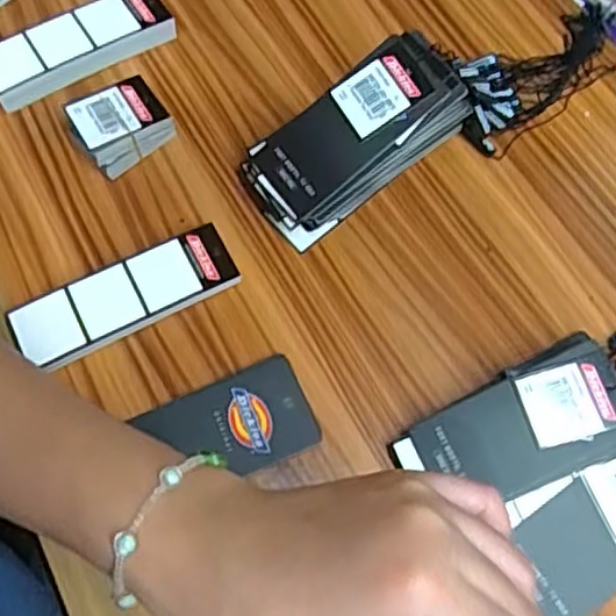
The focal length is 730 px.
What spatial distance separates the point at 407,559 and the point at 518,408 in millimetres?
183

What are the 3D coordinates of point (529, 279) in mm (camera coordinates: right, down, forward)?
(132, -18, 436)

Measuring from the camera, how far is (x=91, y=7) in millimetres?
453

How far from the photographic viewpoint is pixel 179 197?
0.431 meters

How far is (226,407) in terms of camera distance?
15.08 inches

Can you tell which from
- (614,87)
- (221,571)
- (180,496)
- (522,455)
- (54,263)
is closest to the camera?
(221,571)

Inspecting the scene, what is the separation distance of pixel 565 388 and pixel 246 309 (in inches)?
6.85

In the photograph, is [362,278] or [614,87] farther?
[614,87]

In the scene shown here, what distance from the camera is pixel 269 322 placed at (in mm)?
411

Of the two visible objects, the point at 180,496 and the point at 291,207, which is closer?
the point at 180,496

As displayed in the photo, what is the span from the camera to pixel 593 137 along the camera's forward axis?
1.559ft

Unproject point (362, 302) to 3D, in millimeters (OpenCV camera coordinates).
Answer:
(31, -4, 424)

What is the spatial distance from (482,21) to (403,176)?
154 millimetres

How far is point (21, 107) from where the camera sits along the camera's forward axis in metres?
0.444

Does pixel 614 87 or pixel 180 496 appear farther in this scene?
pixel 614 87

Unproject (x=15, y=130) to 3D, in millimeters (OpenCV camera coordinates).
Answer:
(-182, -111, 443)

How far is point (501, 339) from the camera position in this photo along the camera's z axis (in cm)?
41.9

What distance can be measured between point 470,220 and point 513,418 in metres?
0.129

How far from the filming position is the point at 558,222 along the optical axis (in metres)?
0.451

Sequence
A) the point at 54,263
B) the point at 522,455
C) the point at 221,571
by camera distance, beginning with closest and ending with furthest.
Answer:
the point at 221,571 → the point at 522,455 → the point at 54,263

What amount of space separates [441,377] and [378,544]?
0.657 ft

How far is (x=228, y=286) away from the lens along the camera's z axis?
1.345ft

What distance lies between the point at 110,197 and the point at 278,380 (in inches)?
6.09
